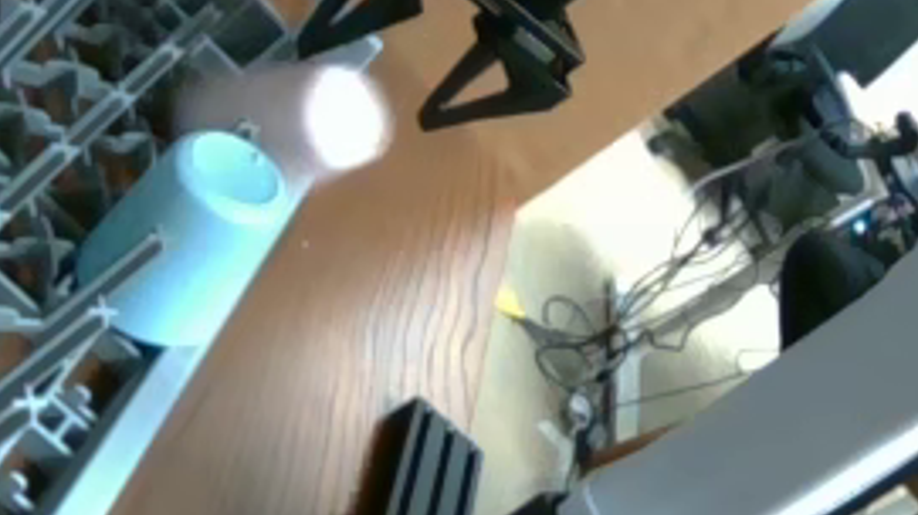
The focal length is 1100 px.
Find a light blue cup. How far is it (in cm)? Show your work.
Position in the image: (211, 201)
Edge pixels: (114, 327), (263, 156)
Size in pixels = √((263 - 114)² + (327 - 156)²) = 227 px
Real size ≈ 10.3 cm
Depth = focal length × real size / size in pixels = 1100 × 10.3 / 227 = 49.9 cm
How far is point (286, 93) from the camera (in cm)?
57.3
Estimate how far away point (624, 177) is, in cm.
354.3
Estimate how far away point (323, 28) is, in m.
0.54
